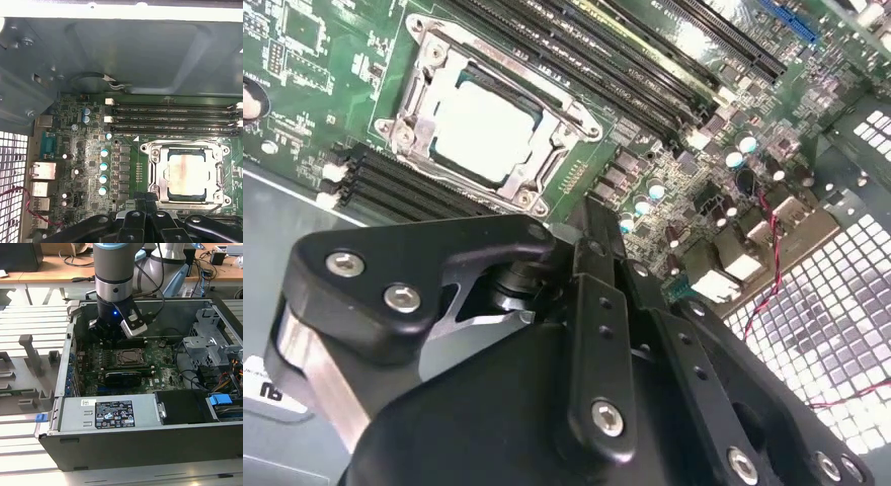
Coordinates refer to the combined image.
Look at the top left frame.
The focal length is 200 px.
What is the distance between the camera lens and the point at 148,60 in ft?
0.54

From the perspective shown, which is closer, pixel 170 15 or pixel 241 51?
pixel 170 15

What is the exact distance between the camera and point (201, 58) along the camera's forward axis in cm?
15.2

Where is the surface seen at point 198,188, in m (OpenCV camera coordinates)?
(0.085, 0.074, 0.214)

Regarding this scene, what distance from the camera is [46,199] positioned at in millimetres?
215

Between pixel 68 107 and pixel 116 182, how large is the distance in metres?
0.10

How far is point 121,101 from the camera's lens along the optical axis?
24.3 centimetres

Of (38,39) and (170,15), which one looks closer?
(170,15)

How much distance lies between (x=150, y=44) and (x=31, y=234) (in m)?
0.22

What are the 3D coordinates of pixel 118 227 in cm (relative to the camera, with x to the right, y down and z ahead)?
(-0.1, 5.6, 10.5)

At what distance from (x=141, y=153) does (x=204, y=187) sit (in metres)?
0.08

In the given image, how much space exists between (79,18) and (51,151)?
6.78 inches

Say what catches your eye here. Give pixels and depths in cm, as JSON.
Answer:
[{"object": "cpu", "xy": [187, 172], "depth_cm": 21.8}]

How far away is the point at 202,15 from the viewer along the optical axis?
9.2 centimetres

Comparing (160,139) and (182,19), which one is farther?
(160,139)

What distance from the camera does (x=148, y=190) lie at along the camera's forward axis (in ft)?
0.72

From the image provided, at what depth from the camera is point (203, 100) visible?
236 mm

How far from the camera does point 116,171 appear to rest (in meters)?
0.23
